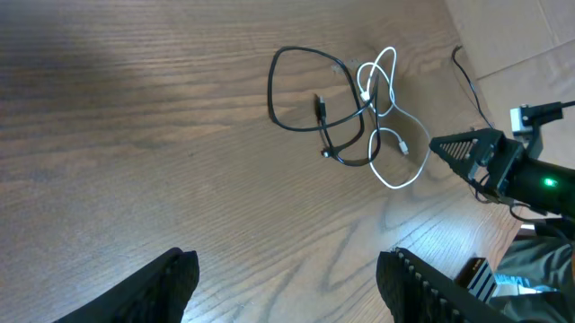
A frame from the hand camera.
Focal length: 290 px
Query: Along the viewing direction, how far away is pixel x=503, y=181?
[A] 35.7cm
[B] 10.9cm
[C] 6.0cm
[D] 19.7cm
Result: A
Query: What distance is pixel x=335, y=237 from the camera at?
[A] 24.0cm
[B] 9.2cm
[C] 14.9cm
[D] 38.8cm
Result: D
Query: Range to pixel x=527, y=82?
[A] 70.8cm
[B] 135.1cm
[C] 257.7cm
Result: A
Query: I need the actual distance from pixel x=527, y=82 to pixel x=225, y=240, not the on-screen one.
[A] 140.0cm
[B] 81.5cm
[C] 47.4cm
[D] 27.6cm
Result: B
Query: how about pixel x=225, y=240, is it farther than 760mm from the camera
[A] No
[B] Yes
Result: A
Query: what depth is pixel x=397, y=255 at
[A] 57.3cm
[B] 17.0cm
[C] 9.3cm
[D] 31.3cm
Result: C
